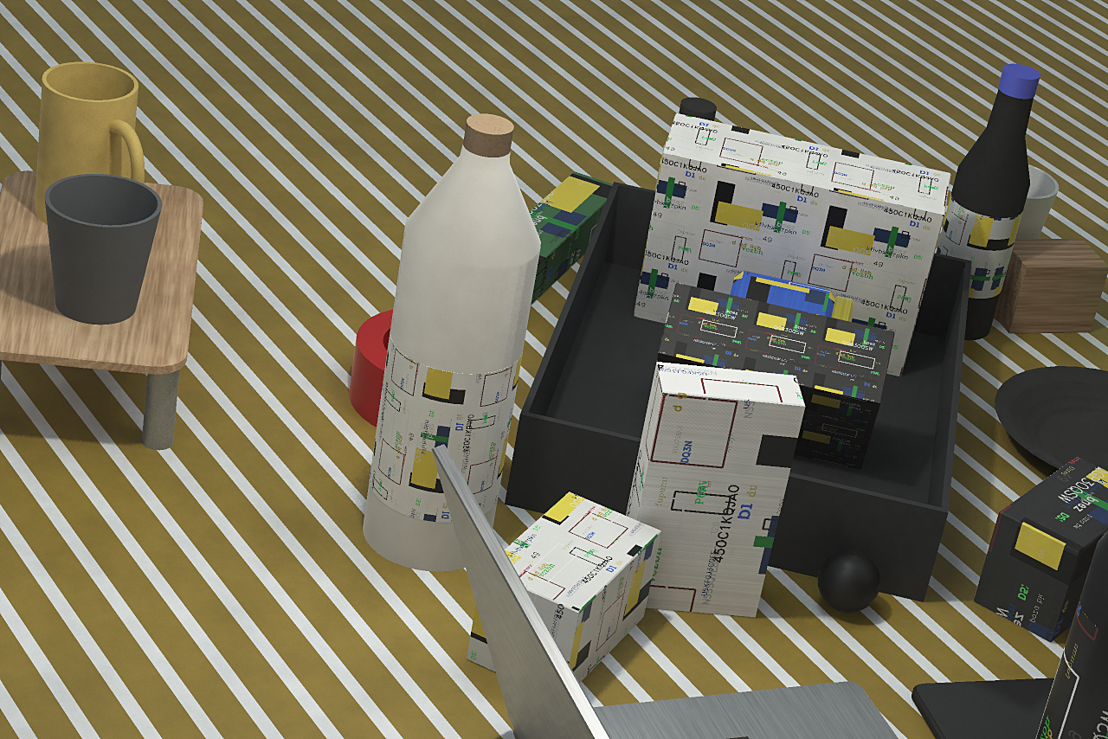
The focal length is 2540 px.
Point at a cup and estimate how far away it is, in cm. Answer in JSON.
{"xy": [99, 244], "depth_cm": 171.7}
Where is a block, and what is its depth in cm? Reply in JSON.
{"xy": [1051, 286], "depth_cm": 212.1}
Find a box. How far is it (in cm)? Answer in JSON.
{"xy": [1046, 549], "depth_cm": 172.0}
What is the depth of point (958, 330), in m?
1.96
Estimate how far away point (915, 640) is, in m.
1.72
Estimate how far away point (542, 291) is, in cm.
206.2
